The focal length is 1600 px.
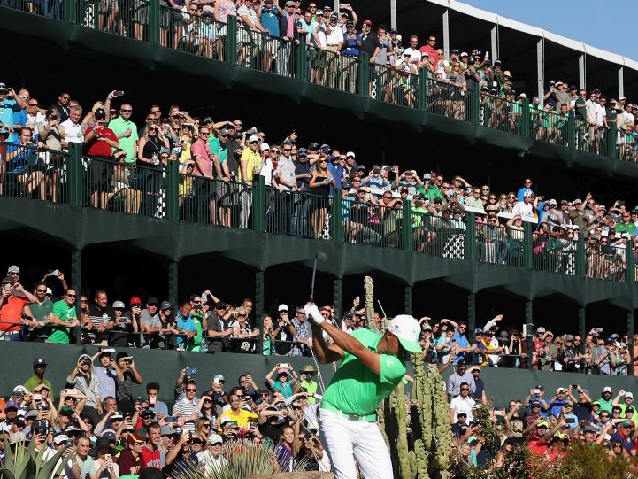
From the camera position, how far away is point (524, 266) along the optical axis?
35448 mm

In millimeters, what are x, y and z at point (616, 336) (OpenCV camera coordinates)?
(6843, 2241, 36702)

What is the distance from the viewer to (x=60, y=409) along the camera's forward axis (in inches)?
816

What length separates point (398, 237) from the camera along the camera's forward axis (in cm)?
3256

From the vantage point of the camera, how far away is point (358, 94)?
114 ft

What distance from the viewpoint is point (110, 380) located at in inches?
913

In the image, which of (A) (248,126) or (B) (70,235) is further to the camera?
(A) (248,126)

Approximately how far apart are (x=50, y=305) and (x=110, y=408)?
4.28m

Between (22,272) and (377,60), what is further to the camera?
(377,60)

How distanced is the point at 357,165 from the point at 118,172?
11158 mm

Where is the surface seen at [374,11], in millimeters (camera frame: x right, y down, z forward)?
(1386, -5654, 39875)

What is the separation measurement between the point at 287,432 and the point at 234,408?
1951mm

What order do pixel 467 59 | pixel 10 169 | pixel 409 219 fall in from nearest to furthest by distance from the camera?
pixel 10 169
pixel 409 219
pixel 467 59

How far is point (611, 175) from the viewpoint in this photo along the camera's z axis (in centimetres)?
4253

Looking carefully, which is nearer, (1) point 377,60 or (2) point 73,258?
(2) point 73,258

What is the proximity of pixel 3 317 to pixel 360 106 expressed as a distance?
12.7 meters

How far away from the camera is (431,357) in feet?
97.8

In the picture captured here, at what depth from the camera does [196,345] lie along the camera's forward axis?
2712 centimetres

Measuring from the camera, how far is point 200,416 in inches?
848

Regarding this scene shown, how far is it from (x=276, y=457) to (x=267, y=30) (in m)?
14.6

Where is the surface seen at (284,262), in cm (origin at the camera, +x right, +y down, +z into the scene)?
(-65, 43, 3010)

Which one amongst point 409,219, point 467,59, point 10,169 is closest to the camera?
point 10,169

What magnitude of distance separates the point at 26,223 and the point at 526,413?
894cm
